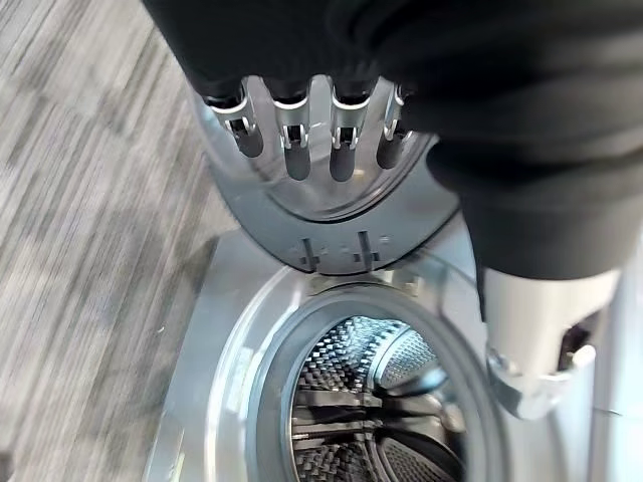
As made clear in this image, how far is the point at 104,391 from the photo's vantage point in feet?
1.93

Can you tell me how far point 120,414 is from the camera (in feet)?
1.99

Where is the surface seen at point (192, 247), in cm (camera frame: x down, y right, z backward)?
(-2.5, -30.9, -71.3)

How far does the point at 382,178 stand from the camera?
341 mm

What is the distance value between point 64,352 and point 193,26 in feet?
2.24

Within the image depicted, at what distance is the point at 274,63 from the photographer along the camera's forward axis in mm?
74

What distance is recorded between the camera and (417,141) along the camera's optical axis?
0.31 meters

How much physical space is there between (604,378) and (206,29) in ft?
1.02

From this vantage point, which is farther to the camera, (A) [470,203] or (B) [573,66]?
(A) [470,203]

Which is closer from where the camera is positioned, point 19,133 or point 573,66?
point 573,66

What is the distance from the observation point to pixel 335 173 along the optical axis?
18.7cm

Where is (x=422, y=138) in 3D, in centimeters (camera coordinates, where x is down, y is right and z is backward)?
(-11.6, 9.0, -30.3)

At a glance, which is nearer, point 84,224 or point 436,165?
point 436,165

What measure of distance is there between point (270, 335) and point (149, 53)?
645mm

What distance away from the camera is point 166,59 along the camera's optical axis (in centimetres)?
68.3

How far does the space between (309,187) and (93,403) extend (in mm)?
568

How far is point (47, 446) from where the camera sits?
528 mm

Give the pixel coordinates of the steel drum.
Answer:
[372, 402]
